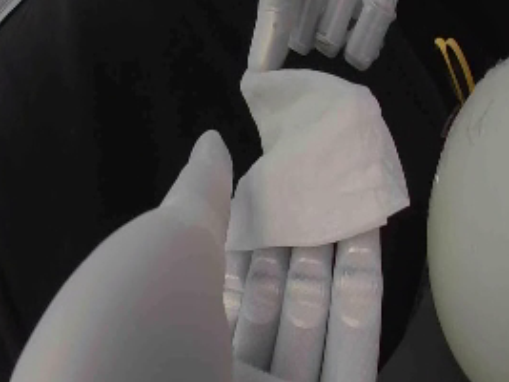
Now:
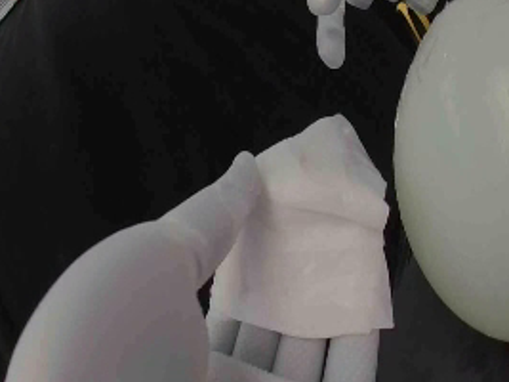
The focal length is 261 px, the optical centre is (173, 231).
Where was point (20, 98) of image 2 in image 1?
[37, 77]
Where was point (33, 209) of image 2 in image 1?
[43, 191]
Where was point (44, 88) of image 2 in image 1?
[63, 70]
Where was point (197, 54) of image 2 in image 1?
[221, 54]
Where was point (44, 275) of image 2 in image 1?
[49, 260]
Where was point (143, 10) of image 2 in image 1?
[169, 3]
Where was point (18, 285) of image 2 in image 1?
[22, 266]
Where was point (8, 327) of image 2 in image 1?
[9, 307]
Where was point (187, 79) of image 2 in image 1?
[209, 78]
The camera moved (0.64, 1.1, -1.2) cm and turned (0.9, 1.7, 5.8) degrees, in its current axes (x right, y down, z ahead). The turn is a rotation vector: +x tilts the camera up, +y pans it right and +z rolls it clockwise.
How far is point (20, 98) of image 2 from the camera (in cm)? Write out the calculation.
In image 1: (37, 77)
Lens distortion: too large to triangulate
Estimated depth ~ 80.4 cm
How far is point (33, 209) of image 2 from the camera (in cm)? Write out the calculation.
In image 1: (43, 191)
Lens distortion: too large to triangulate
Estimated depth ~ 70.6 cm
